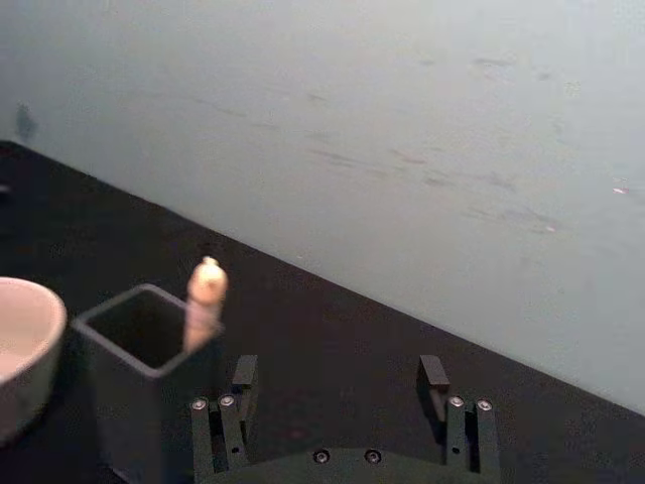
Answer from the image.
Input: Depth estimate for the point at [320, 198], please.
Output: 492 millimetres
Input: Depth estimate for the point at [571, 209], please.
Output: 368 millimetres
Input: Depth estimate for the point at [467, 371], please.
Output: 406 millimetres
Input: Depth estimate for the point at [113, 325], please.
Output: 231 millimetres
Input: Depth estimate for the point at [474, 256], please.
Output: 427 millimetres
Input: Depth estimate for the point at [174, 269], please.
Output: 480 millimetres
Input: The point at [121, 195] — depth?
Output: 634 millimetres
